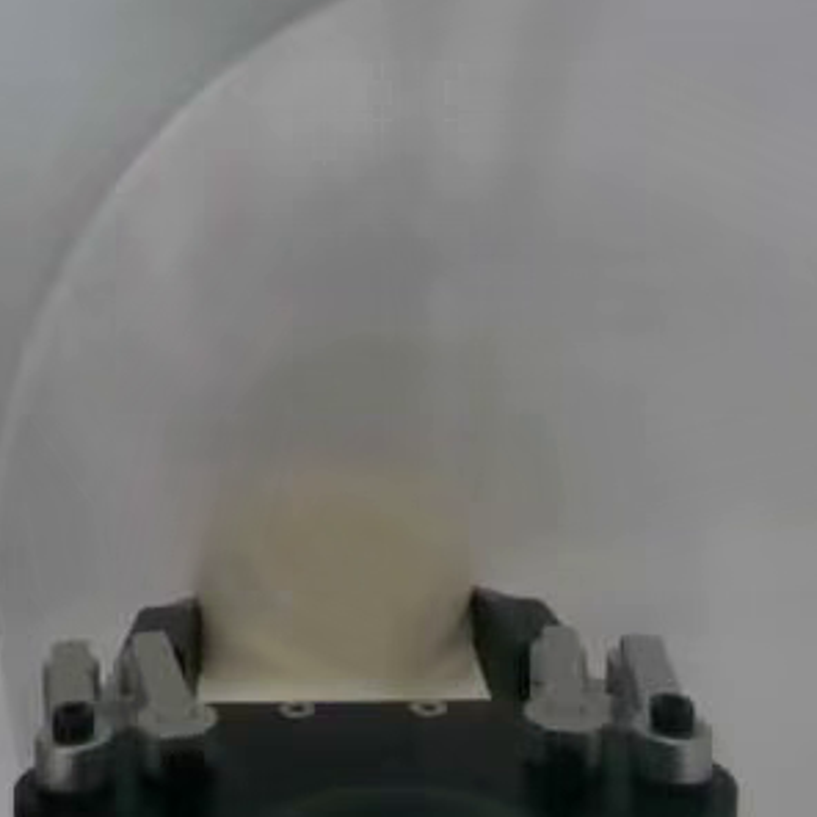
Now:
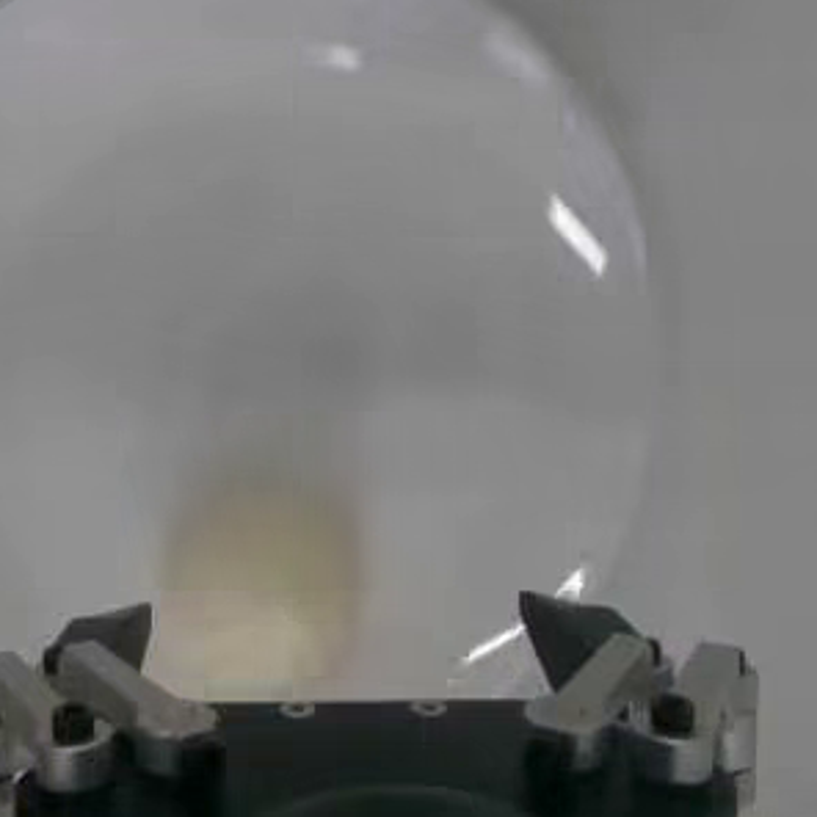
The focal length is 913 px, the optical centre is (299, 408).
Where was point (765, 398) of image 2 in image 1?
out of view
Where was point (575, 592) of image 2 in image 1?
out of view
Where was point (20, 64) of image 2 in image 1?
[213, 181]
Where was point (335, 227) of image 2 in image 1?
[645, 351]
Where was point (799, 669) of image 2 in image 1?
out of view
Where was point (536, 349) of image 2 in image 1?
out of view
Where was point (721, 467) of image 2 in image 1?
out of view
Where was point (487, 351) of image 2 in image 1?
out of view
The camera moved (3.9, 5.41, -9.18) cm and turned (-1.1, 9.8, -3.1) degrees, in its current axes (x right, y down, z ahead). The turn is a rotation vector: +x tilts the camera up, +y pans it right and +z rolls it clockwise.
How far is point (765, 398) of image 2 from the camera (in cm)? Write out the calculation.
Match in image 1: out of view, so can't triangulate
Depth ≈ 42.5 cm
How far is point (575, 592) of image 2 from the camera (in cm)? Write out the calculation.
Match in image 1: out of view, so can't triangulate
Depth ≈ 38.0 cm
